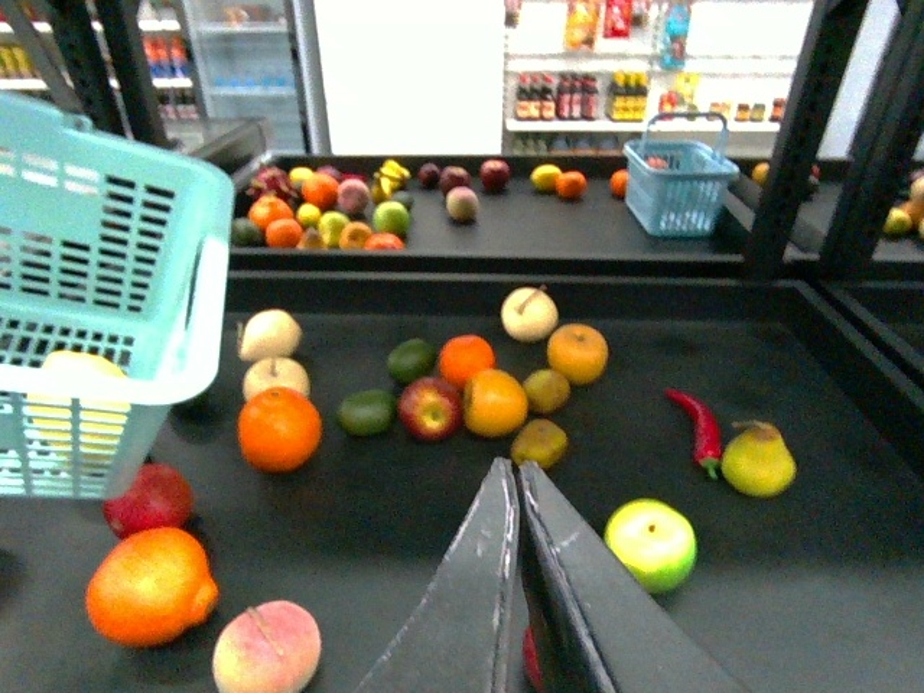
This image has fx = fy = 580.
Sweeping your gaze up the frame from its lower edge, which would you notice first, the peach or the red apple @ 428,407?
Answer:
the peach
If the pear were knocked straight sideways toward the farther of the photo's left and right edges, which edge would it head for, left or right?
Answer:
left
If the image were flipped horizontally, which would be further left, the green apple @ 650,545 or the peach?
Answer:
the green apple
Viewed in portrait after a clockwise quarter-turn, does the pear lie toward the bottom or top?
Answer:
bottom
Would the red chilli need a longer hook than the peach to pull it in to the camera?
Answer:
yes
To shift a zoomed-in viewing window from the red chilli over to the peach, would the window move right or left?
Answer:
left
